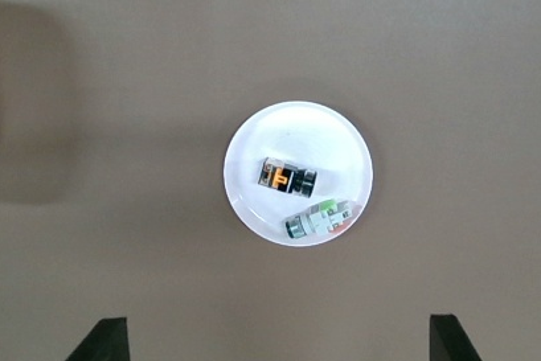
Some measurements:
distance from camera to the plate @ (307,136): 25 in
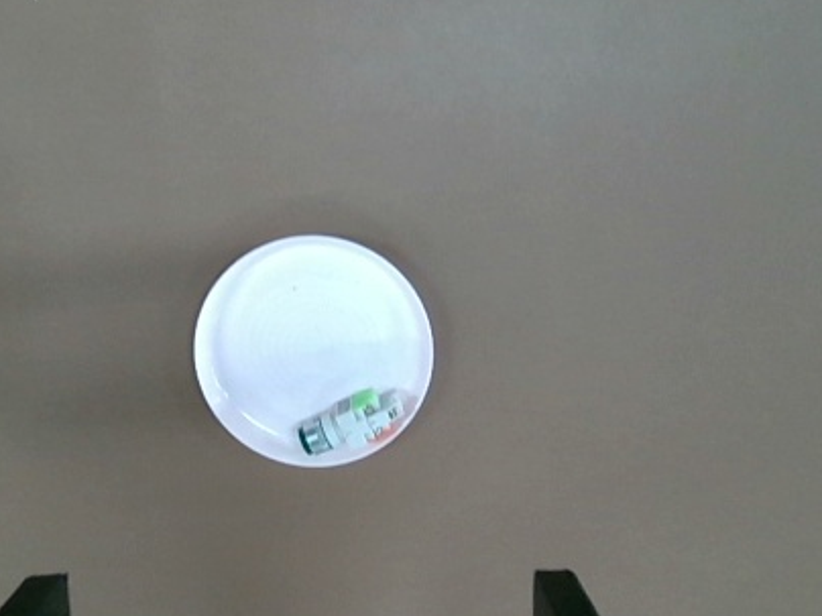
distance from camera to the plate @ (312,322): 24 in
